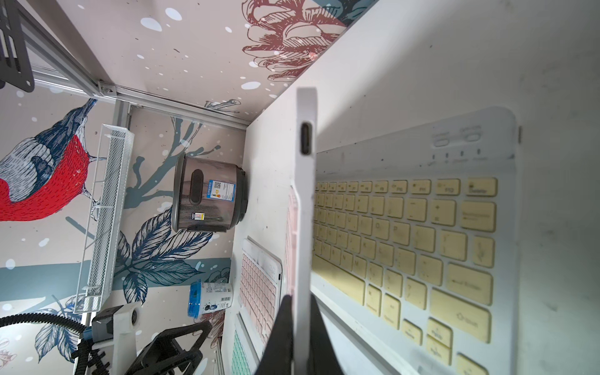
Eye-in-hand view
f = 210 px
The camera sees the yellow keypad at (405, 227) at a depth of 0.143 m.
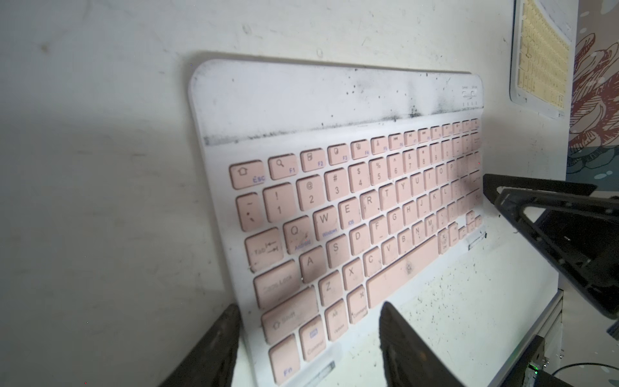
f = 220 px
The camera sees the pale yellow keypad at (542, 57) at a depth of 0.304 m.
